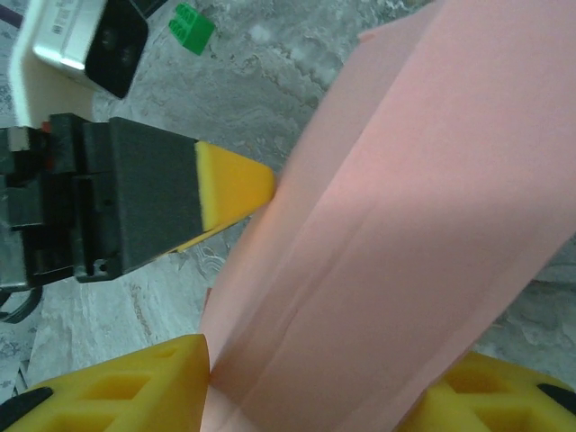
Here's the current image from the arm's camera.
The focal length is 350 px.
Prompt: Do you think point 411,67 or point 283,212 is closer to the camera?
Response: point 411,67

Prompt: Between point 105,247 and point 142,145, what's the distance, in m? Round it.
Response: 0.04

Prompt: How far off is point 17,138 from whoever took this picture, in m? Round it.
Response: 0.13

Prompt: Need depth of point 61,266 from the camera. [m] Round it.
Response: 0.13

